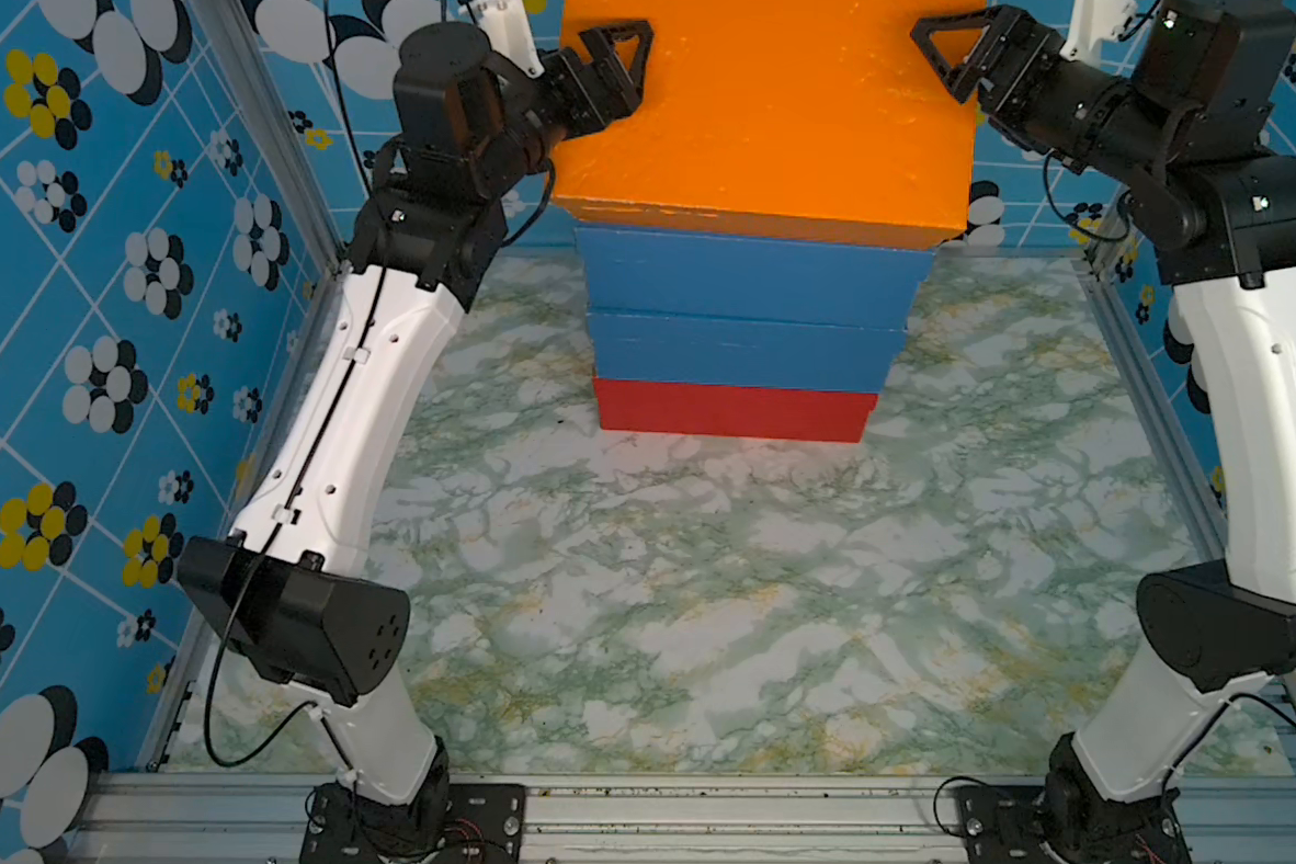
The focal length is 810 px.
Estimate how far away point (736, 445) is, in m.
1.016
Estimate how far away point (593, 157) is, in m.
0.654
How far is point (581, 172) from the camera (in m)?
0.654
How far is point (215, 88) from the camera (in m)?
0.975
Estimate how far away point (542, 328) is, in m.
1.140
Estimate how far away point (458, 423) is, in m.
1.046
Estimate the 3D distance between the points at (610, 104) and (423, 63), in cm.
15.6
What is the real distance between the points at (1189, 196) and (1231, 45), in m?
0.080
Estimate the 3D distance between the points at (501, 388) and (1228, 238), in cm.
84.1
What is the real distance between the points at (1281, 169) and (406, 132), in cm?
51.0
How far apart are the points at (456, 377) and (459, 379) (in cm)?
0.7
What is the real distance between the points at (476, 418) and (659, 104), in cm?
55.3
